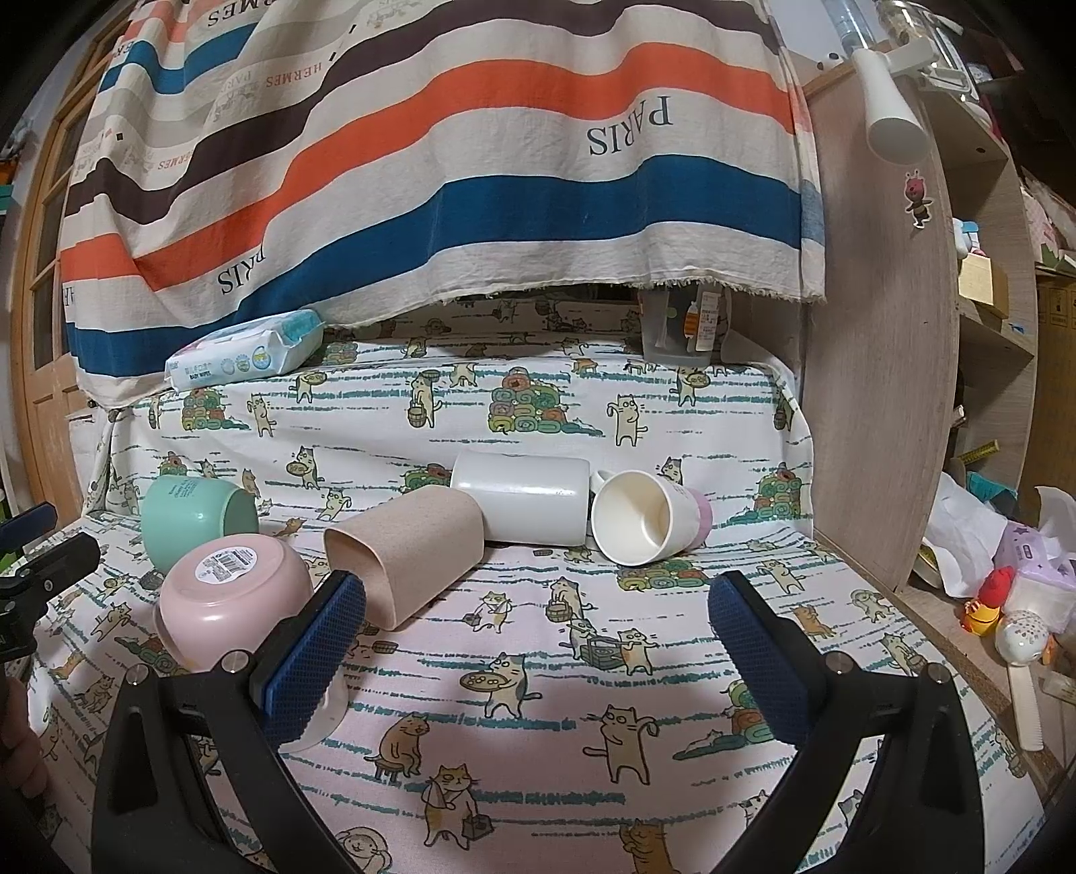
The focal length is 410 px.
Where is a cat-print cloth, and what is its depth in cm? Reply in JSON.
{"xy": [562, 714], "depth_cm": 18.3}
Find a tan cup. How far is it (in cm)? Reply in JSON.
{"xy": [412, 544], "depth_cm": 24.7}
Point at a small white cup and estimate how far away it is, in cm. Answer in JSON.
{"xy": [532, 499], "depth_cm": 32.5}
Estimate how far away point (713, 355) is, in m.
0.410
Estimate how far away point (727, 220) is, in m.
0.284
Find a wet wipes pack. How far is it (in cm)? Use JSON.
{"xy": [274, 344], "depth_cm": 36.7}
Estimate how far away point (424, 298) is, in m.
0.390
